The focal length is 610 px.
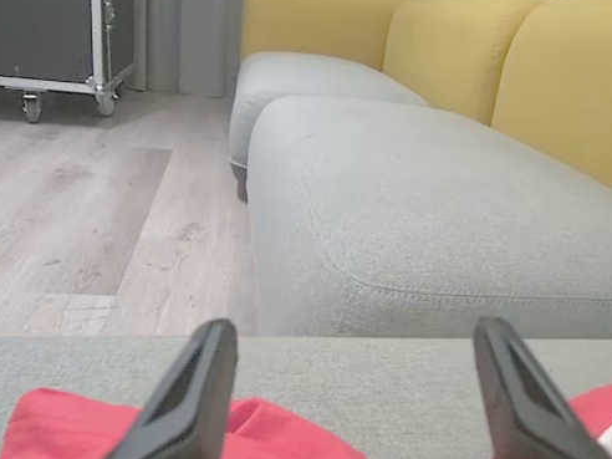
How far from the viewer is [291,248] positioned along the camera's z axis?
27.35 inches

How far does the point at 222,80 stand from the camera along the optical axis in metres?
3.406

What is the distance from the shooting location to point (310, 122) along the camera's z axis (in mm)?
1139

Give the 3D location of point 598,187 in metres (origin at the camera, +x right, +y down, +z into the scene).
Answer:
(0.454, -0.066, 0.922)

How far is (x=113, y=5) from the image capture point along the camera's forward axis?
2524 mm

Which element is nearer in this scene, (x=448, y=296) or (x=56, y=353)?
(x=56, y=353)

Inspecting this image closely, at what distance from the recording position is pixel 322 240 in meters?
0.640

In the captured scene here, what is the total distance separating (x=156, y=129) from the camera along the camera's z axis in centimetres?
249.1

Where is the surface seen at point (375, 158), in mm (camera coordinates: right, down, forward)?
(99, -99, 870)

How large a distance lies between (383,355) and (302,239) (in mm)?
321

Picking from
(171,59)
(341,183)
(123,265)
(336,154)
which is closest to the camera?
(341,183)

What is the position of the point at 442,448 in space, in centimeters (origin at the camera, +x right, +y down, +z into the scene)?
(6.1, 9.8, 26.2)

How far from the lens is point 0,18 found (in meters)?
2.237

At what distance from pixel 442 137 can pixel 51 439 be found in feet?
3.136

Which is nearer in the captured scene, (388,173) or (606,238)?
(606,238)

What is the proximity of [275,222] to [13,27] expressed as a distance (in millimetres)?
1852

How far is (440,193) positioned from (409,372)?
0.420 meters

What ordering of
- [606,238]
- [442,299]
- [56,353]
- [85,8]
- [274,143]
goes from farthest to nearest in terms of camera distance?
[85,8]
[274,143]
[606,238]
[442,299]
[56,353]

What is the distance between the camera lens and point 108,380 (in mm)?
307

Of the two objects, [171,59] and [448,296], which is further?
[171,59]

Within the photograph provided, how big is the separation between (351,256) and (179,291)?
0.678 meters

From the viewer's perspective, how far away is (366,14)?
2588 mm

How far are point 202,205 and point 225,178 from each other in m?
0.295
